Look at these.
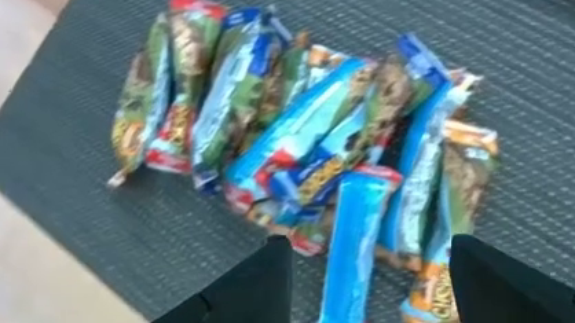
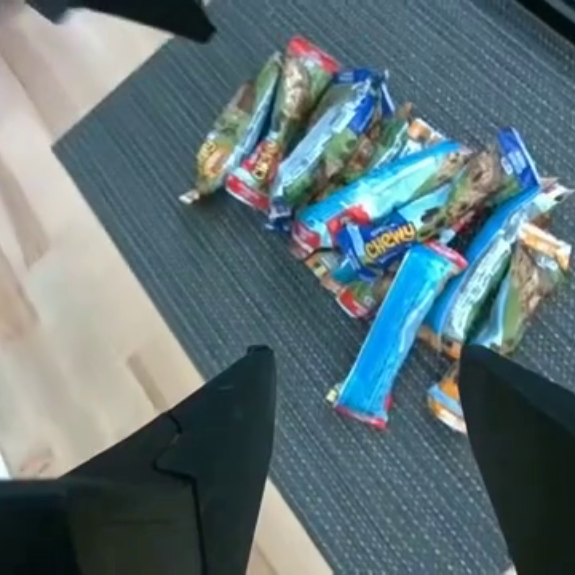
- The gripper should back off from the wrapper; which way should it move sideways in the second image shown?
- Left
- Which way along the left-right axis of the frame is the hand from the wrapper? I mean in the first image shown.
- Right
